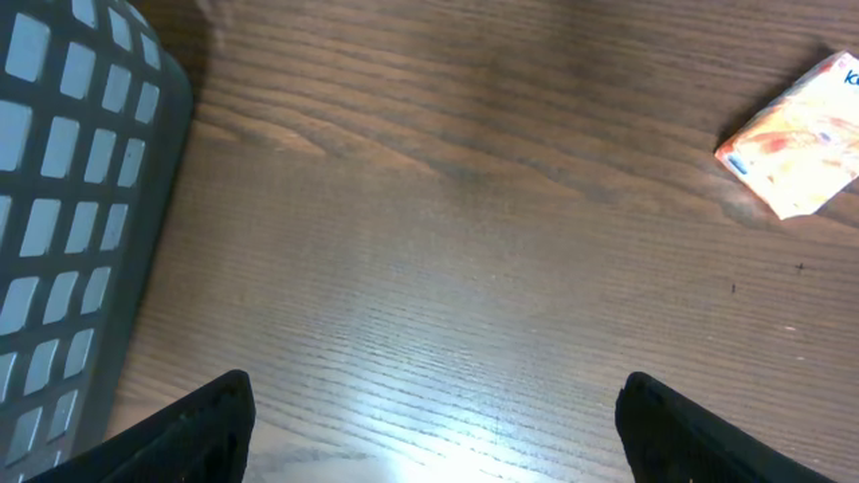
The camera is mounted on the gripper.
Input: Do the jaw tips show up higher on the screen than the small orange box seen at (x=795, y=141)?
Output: No
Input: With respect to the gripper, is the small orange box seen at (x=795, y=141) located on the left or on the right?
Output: Right
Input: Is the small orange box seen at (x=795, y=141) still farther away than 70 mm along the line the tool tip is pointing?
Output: Yes
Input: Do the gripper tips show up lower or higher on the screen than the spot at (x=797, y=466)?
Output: Higher
